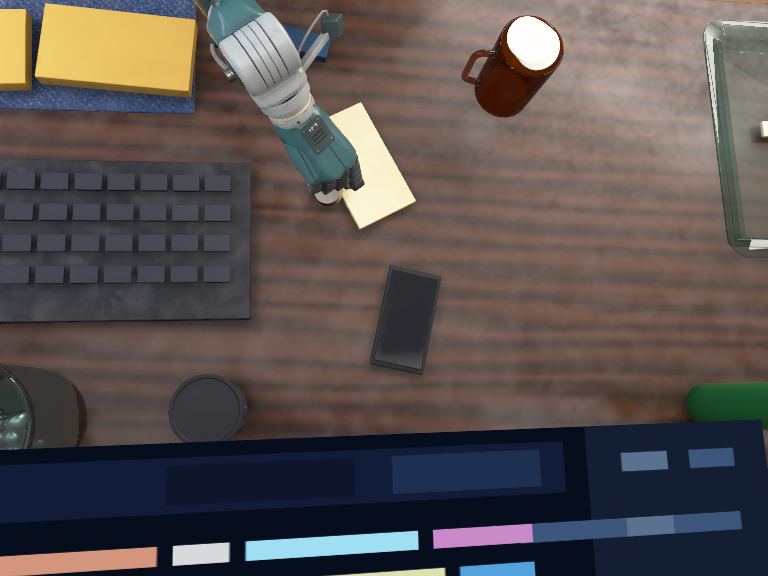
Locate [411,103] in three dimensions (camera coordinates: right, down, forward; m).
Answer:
(0.049, -0.328, 1.117)

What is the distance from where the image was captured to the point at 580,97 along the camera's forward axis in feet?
3.817

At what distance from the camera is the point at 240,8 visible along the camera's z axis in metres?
0.712

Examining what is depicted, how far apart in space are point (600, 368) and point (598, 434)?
24.87 inches

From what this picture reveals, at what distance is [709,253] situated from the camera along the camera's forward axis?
3.758ft

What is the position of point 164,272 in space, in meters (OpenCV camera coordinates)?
(-0.345, -0.024, 0.988)

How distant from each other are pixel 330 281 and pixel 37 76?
0.571m

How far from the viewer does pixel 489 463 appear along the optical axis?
471 millimetres

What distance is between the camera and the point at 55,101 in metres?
1.029

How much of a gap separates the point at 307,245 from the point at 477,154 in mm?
345

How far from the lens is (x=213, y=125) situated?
1.063 meters

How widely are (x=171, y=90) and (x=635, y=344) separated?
0.898 metres

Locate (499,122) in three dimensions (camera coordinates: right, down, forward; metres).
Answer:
(0.208, -0.298, 1.133)

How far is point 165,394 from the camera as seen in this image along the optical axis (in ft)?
3.220

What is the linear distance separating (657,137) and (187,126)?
848mm

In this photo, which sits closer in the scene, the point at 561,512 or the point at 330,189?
the point at 561,512

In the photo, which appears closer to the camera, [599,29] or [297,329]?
[297,329]

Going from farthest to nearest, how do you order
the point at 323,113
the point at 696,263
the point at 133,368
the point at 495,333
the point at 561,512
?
1. the point at 696,263
2. the point at 495,333
3. the point at 133,368
4. the point at 323,113
5. the point at 561,512

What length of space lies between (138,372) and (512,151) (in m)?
0.735

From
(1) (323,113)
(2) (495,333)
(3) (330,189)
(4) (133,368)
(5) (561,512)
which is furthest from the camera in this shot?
(2) (495,333)

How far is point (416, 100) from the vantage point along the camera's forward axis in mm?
1119

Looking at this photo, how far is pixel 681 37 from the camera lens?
1214 millimetres
